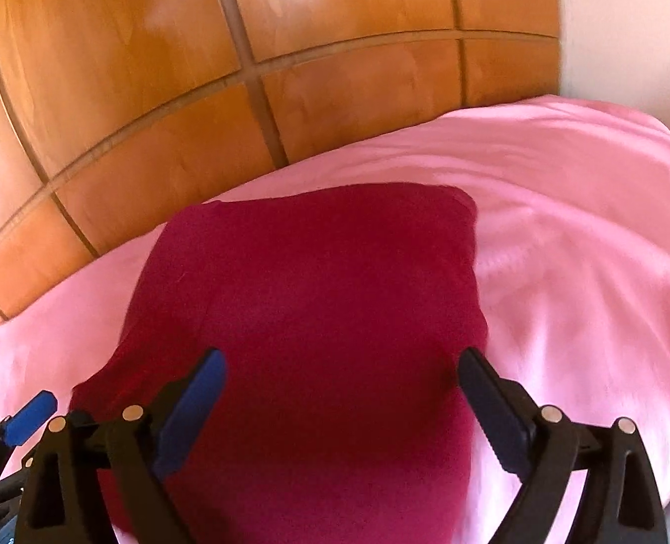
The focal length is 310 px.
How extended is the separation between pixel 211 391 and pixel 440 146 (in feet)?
1.350

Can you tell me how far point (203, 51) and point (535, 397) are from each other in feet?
1.742

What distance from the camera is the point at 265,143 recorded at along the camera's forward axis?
1.512ft

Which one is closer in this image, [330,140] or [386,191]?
[386,191]

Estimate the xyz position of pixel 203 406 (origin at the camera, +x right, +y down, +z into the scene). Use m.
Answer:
(-0.044, 0.046, 0.091)

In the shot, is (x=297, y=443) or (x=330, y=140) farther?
(x=330, y=140)

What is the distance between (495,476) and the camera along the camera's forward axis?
11.5 cm

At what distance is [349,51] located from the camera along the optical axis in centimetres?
40.2

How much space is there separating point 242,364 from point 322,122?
44.6 cm

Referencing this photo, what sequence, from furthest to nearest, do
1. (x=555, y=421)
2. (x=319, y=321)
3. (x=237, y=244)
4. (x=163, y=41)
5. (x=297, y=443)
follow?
(x=163, y=41), (x=237, y=244), (x=319, y=321), (x=297, y=443), (x=555, y=421)

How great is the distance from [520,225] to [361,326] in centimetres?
19.1

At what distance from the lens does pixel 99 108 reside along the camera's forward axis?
0.312 metres

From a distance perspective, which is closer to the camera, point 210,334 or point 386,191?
point 210,334

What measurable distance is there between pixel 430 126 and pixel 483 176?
8.52 inches

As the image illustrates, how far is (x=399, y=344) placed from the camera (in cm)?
12.8

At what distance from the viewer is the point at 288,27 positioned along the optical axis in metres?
0.349

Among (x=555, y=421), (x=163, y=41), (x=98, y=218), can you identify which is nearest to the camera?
(x=555, y=421)

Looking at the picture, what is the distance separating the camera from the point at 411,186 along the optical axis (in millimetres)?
211

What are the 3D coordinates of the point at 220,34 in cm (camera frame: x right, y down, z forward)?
(-16.6, -34.1, 32.3)

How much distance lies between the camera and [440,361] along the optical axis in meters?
0.122

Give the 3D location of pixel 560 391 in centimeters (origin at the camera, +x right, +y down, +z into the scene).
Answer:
(13.2, 7.1, 13.6)

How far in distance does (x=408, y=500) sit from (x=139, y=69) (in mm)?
534

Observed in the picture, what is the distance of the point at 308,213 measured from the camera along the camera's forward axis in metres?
0.198
